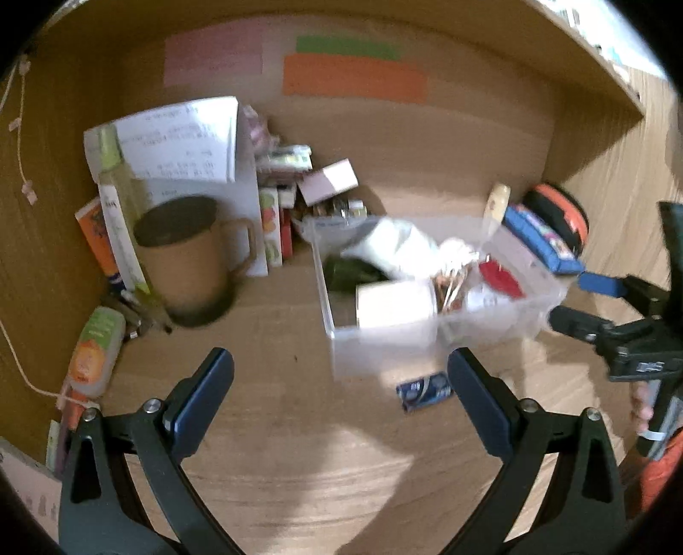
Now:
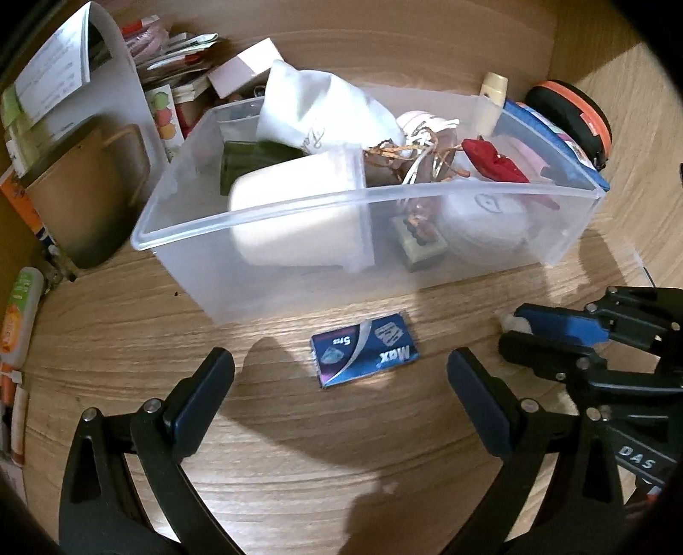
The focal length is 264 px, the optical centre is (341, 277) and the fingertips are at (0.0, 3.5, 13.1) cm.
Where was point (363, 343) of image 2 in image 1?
[426, 388]
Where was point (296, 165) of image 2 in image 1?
[395, 290]
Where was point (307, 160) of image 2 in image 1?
[400, 287]
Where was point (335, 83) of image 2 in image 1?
[413, 232]
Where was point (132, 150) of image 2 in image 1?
[240, 237]
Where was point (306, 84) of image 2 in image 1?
[400, 234]
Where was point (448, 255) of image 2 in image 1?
[467, 339]
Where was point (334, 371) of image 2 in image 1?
[412, 403]
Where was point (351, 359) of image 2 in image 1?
[421, 396]
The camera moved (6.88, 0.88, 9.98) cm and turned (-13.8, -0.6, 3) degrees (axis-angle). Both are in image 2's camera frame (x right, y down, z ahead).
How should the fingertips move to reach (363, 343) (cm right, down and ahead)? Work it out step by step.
In image 1: (426, 388)
Lens distortion: too large to triangulate
Depth by eye: about 12.1 cm
Right of the camera = (x - centre x) * depth / focal length = (363 - 341) * 12.1 / 264 = 1.0 cm
Down from the camera = (y - centre y) * depth / focal length = (343 - 277) * 12.1 / 264 = 3.0 cm
Offset = (right, down, depth) - fingertips = (1.0, 3.0, 12.1) - (0.0, 3.5, 13.1) = (1.0, -0.5, -1.0) cm
Between the fingers? yes
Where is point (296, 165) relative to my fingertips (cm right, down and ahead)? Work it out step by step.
In image 1: (395, 290)
Lens distortion: small
With the camera's turn undone = (395, 290) rotated by (13.8, 0.6, -3) degrees = (398, 223)
Shift in x = 398 - 296 = 102 px
Pixels from centre = 398 - 341 = 57 px
Depth = (focal length * move right - pixels from centre * move ahead) / shift = (264 * 6.88 - 57 * 9.98) / 102 = (1816.32 - 568.86) / 102 = 1247.46 / 102 = 12.2 cm
Right of the camera: about -2.3 cm
Down from the camera: about -5.7 cm
Offset = (right, down, depth) - fingertips = (-2.3, -5.7, 12.2) - (0.0, 3.5, 13.1) = (-2.3, -9.2, -0.9) cm
Between the fingers? no
